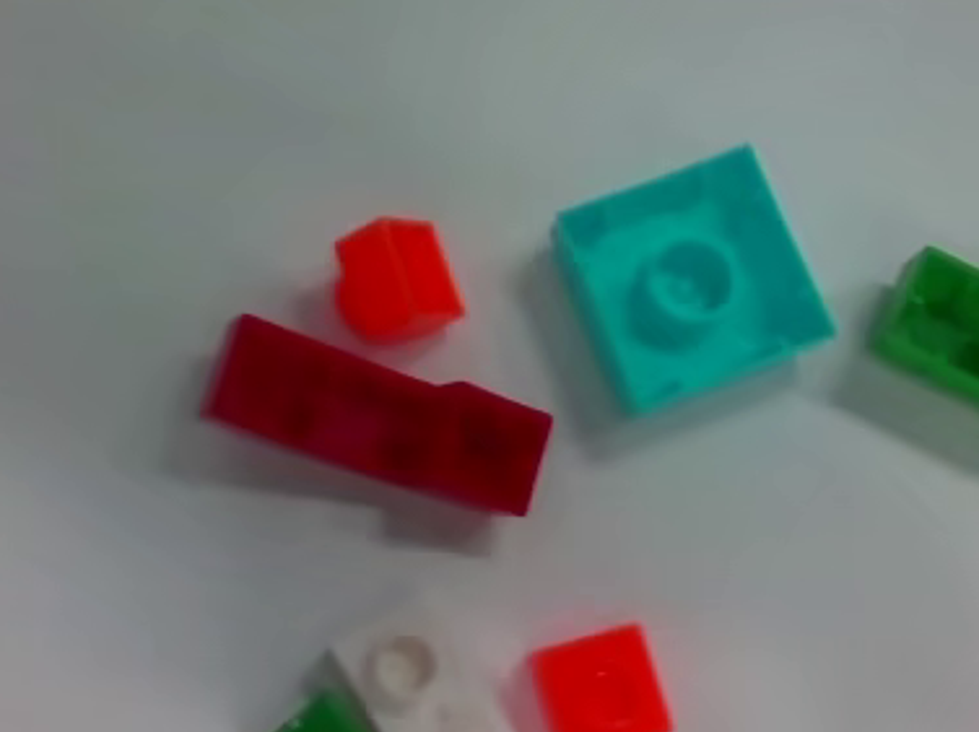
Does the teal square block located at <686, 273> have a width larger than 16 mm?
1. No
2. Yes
2.

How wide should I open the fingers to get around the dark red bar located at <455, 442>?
1.6 cm.

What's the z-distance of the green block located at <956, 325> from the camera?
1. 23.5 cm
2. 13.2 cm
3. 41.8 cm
1.

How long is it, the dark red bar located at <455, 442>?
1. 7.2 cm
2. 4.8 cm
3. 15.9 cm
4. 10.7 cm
2.

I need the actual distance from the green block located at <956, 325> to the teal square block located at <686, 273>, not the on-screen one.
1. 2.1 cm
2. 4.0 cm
2.

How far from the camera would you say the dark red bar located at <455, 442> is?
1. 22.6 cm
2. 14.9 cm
1.

